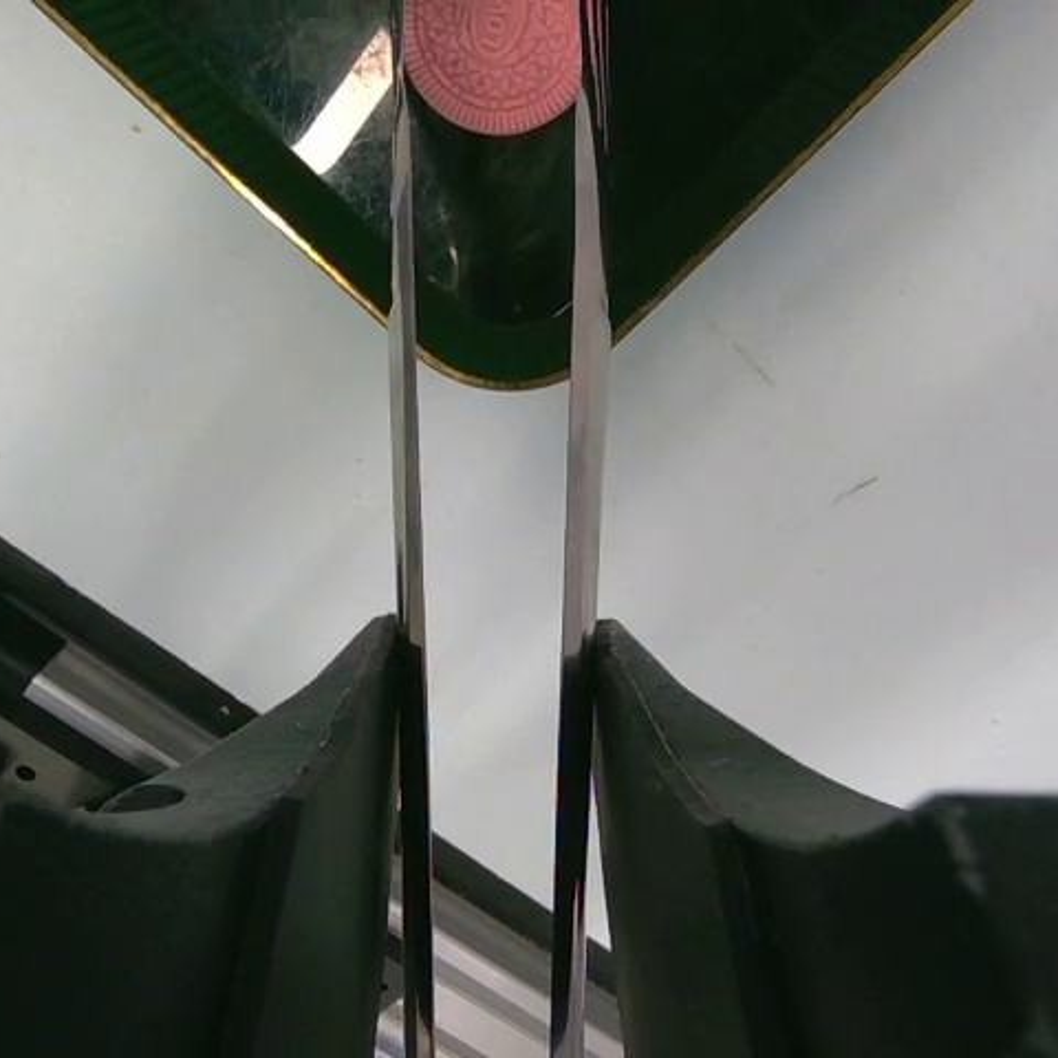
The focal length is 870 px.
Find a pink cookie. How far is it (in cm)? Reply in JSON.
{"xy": [481, 56], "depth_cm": 17.7}
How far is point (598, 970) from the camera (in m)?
0.329
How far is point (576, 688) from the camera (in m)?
0.137
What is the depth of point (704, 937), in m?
0.062
